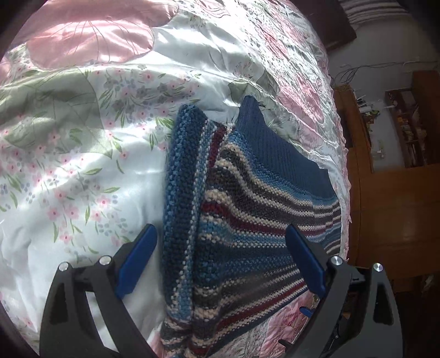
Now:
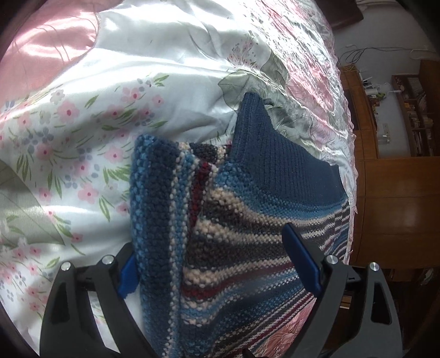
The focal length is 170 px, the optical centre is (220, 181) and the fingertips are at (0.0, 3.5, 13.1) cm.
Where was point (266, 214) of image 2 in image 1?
[261, 179]
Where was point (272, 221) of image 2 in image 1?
[266, 187]
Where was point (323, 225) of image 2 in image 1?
[313, 210]
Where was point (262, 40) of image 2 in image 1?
[258, 60]
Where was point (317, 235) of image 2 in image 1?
[307, 215]
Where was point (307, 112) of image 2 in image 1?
[294, 117]
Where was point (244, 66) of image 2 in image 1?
[244, 78]
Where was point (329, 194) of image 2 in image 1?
[317, 187]
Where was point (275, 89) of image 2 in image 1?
[266, 95]
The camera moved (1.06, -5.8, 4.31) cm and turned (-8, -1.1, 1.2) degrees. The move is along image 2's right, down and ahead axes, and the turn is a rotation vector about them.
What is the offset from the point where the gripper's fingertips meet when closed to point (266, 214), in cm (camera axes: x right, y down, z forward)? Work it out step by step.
In image 1: (261, 179)
Lens distortion: small
Corrected for the turn = (261, 179) rotated by (8, 1.1, -1.2) degrees = (265, 154)
Shift in y = 154 − 214 = -60 px
Pixels from centre = 154 − 181 = -27 px
Depth = (focal length × move down − pixels from centre × move ahead) / shift = (170 × (-5.8) − (-27) × 4.31) / (-60) = (-986 − (-116.37)) / (-60) = -869.63 / (-60) = 14.5 cm
Right of the camera ≈ 4.1 cm
Down from the camera ≈ 2.9 cm
Offset = (right, down, depth) − fingertips = (4.1, 2.9, 14.5) − (0.0, 3.5, 13.1) = (4.1, -0.6, 1.4) cm
Between the fingers? maybe
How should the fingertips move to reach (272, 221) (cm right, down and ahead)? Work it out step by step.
In image 1: (266, 187)
Lens distortion: small
Corrected for the turn = (266, 187) rotated by (8, 1.1, -1.2) degrees = (270, 162)
Shift in y = 162 − 221 = -59 px
Pixels from centre = 162 − 181 = -19 px
Depth = (focal length × move down − pixels from centre × move ahead) / shift = (170 × (-5.8) − (-19) × 4.31) / (-59) = (-986 − (-81.89)) / (-59) = -904.11 / (-59) = 15.3 cm
Right of the camera ≈ 4.9 cm
Down from the camera ≈ 3.8 cm
Offset = (right, down, depth) − fingertips = (4.9, 3.8, 15.3) − (0.0, 3.5, 13.1) = (4.9, 0.3, 2.2) cm
Between the fingers? no
